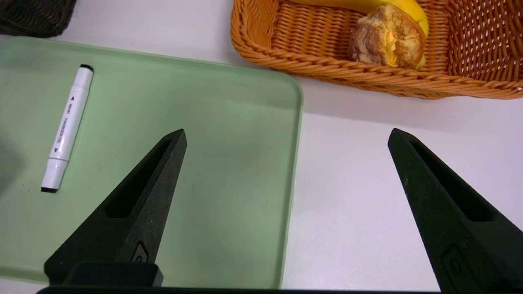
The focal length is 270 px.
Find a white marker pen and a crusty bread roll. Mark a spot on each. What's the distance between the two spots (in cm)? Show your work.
White marker pen: at (71, 116), depth ~ 29.9 cm
Crusty bread roll: at (387, 38), depth ~ 26.4 cm
Gap across the image ~ 35.1 cm
Depth gap = 29.9 - 26.4 = 3.5 cm
Total distance = sqrt(gap across the image**2 + depth gap**2) = sqrt(35.1**2 + 3.5**2) = 35.3 cm
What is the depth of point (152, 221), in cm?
8.0
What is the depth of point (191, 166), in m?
0.30
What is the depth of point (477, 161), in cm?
31.9
